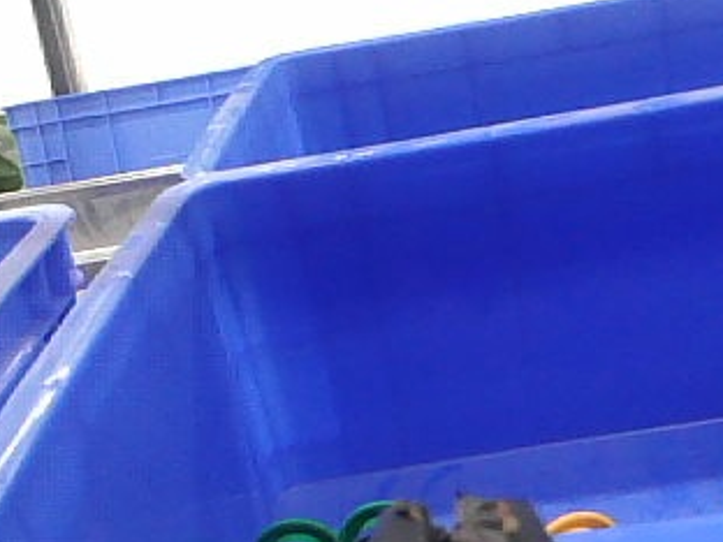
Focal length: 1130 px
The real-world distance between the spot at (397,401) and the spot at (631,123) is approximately 17 cm.
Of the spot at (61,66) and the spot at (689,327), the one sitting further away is the spot at (61,66).
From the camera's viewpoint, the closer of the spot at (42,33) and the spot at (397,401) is the spot at (397,401).
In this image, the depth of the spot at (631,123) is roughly 48 cm.
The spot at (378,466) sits 55 cm from the camera.
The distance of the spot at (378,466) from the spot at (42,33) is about 167 cm.
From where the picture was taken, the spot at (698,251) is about 50 cm away.
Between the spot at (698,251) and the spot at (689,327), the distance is 4 cm.
